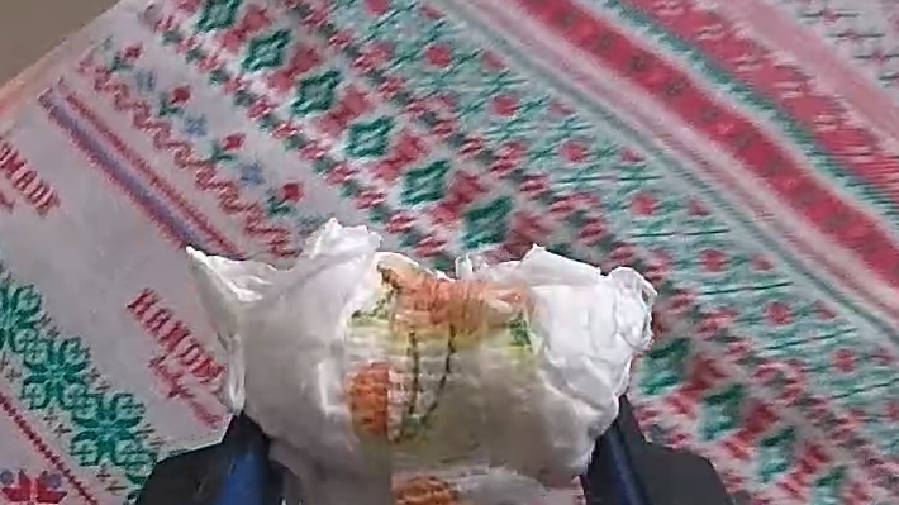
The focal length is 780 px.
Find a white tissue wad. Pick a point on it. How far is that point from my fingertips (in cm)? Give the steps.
Where the fingertips would meet: at (433, 403), depth: about 13.1 cm
White tissue wad: at (418, 398), depth: about 10.1 cm
Ahead = object depth - fingertip depth = 10.1 - 13.1 = -3.0 cm
Right of the fingertips: about -0.2 cm
Down from the fingertips: about -0.9 cm
Distance = sqrt(ahead^2 + right^2 + down^2) = sqrt((-3.0)^2 + (-0.2)^2 + (-0.9)^2) = 3.1 cm
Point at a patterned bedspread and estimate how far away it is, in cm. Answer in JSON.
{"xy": [699, 9], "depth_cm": 22.9}
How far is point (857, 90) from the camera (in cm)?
22.3
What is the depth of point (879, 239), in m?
0.200
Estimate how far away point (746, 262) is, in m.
0.192
